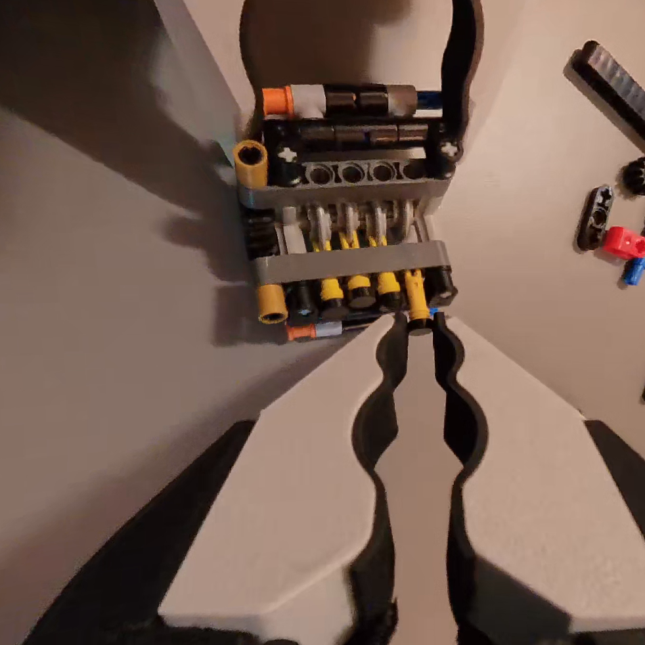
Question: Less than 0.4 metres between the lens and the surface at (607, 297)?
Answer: Yes.

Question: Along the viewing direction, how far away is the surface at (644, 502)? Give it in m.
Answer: 0.069

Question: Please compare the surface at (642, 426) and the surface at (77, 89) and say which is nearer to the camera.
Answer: surface at (77, 89)

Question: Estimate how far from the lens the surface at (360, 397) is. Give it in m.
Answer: 0.099

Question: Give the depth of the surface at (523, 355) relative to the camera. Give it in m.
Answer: 0.179

